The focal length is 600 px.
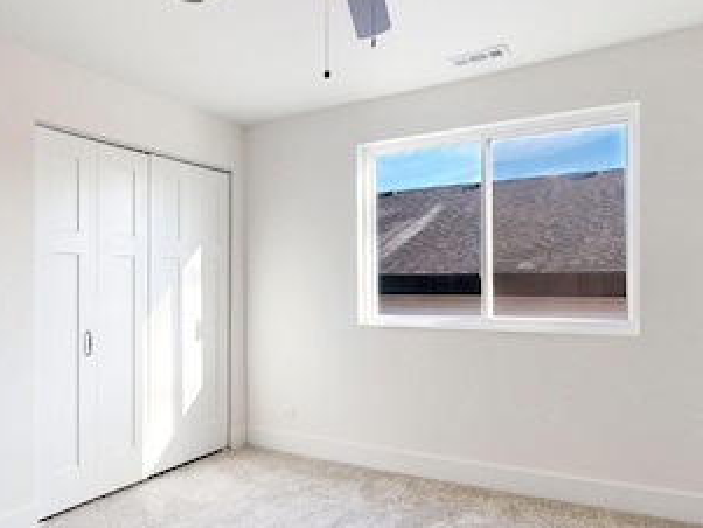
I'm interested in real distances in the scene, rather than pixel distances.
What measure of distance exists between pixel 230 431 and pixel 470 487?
1794mm

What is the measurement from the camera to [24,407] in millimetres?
2893

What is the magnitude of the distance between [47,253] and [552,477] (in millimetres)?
3031

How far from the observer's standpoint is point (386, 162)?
4157 mm

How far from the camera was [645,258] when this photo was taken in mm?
3225

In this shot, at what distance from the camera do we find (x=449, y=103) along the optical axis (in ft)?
12.4

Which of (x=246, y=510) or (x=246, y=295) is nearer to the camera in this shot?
(x=246, y=510)

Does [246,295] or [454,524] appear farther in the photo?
[246,295]

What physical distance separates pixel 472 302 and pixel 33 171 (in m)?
2.62

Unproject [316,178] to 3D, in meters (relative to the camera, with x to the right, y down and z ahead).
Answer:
(-0.26, -0.59, 4.22)

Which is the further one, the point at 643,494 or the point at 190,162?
the point at 190,162

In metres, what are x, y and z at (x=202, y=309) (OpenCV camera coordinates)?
(-1.07, 0.32, 4.16)

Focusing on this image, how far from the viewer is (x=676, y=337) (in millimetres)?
3152

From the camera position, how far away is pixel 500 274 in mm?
3724

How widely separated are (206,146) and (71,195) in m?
1.16

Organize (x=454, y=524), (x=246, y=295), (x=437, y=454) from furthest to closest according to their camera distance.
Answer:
(x=246, y=295), (x=437, y=454), (x=454, y=524)

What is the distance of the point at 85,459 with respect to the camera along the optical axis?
325 centimetres

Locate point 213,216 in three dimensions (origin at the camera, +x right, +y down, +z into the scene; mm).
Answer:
(-1010, -342, 4279)

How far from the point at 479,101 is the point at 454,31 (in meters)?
0.74

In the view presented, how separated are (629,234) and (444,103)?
1.32 m

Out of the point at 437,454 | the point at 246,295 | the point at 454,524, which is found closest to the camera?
the point at 454,524

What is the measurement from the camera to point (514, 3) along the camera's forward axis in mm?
2745

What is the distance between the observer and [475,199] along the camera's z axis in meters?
3.85
